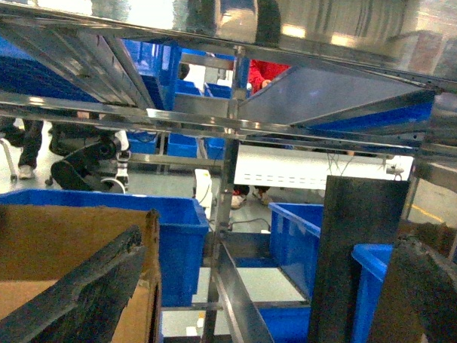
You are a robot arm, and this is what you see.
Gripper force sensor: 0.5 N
> The distance from the gripper fingertips to the dark post at (335, 256) is what? Use mm. Return JSON.
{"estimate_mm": 409}
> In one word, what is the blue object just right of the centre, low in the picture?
Bin
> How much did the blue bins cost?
Can't tell from the photo.
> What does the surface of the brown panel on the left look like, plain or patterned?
It looks mostly plain, without any bold pattern.
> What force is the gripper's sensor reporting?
0.5 N
